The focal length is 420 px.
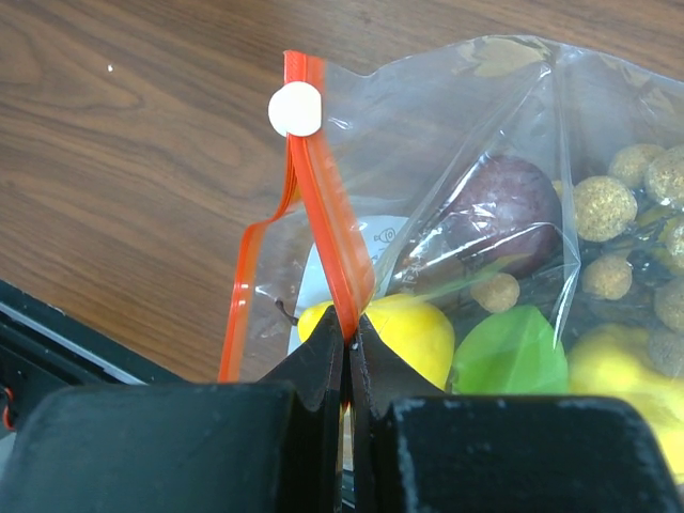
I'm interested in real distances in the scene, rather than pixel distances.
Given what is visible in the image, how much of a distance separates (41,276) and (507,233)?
35.4cm

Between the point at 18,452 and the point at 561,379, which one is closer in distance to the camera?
the point at 18,452

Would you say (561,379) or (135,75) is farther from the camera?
(135,75)

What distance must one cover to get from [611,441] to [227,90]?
290 millimetres

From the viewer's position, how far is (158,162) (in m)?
0.293

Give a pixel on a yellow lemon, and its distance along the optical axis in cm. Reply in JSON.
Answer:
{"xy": [417, 335], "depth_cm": 22.0}

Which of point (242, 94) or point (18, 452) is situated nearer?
point (18, 452)

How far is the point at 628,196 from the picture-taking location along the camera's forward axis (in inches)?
8.70

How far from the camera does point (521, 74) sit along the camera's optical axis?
23.4cm

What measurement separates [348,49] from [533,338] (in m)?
0.196

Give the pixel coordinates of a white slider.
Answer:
(296, 110)

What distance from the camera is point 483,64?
238 mm

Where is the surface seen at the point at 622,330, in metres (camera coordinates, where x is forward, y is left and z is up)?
(0.229, -0.150, -0.037)

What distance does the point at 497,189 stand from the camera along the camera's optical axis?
0.242 m

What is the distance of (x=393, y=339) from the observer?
21.5 centimetres

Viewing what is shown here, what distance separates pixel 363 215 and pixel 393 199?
21 millimetres

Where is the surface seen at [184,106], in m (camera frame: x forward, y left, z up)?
(0.281, 0.112, 0.106)

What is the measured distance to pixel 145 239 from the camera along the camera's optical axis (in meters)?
0.307

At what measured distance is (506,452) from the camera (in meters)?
0.030
